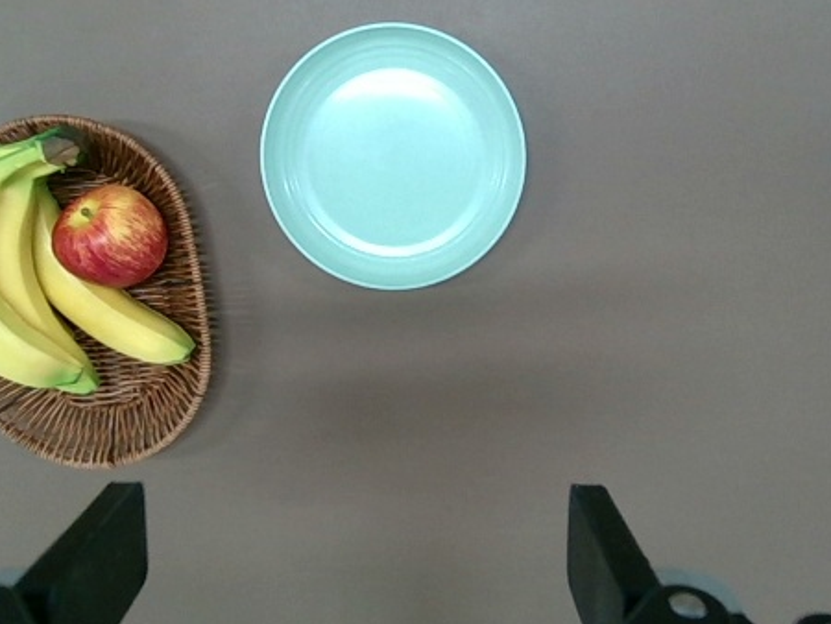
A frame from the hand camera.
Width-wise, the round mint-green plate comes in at 0.20 m.
